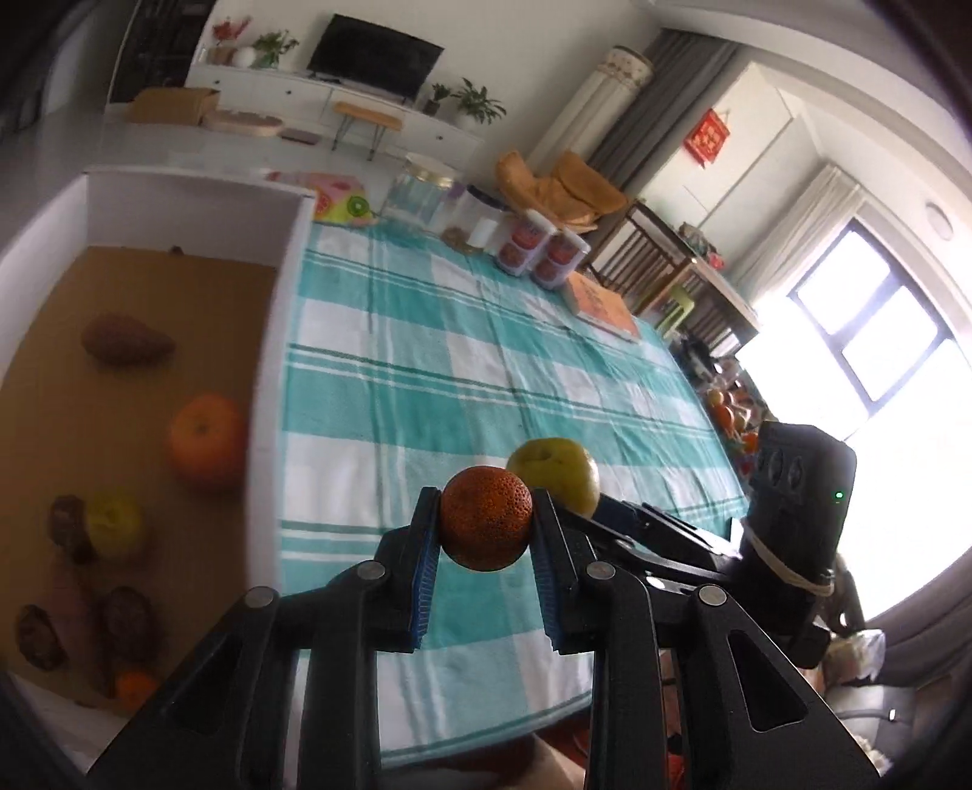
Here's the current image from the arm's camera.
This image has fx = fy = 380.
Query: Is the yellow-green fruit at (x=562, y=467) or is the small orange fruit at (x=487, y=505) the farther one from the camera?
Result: The yellow-green fruit.
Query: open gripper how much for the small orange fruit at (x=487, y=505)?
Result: About 2.6 centimeters.
